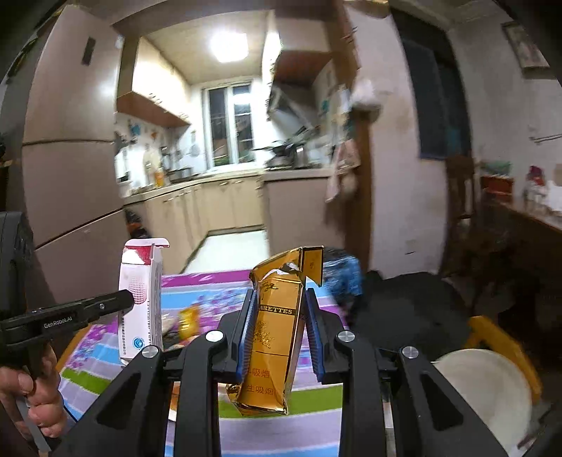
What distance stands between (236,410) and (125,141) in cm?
237.0

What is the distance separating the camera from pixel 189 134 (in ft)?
9.19

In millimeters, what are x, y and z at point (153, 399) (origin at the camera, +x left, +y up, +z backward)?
(41, -51, -46)

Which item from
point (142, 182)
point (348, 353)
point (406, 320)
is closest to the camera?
point (348, 353)

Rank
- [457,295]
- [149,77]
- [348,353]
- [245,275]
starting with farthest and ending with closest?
[149,77] > [457,295] > [245,275] > [348,353]

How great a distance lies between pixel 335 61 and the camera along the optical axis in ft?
3.28

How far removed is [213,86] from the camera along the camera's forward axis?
2.62 metres

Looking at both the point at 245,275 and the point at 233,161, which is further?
the point at 233,161

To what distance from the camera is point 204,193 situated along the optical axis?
276.1cm

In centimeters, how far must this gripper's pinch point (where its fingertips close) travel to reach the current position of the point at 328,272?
98.9

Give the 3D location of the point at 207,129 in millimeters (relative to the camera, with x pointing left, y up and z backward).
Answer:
(1136, 1737, -2896)

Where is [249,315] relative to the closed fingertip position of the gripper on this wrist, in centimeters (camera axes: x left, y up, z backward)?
(1.6, 0.1, 3.2)

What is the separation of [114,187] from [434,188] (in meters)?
1.85

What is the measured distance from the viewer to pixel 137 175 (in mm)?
1863

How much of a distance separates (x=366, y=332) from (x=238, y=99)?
343.8 cm

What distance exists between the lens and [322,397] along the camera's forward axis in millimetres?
260

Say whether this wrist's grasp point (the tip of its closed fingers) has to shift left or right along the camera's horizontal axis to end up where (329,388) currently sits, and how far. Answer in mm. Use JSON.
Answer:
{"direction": "right", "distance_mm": 75}

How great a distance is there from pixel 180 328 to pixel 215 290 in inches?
8.50

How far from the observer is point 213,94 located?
2717 millimetres

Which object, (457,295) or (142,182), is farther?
(142,182)

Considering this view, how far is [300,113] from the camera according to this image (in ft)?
5.64

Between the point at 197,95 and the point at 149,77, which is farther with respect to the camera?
the point at 197,95

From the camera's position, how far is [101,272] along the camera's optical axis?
670 millimetres

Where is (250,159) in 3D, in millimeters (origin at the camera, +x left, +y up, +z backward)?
(463, 1275, -3188)

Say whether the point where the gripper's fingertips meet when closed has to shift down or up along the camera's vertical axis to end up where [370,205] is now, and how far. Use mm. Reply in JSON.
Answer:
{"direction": "up", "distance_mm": 235}

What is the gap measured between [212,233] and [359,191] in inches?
90.93

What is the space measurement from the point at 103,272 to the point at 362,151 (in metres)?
1.40
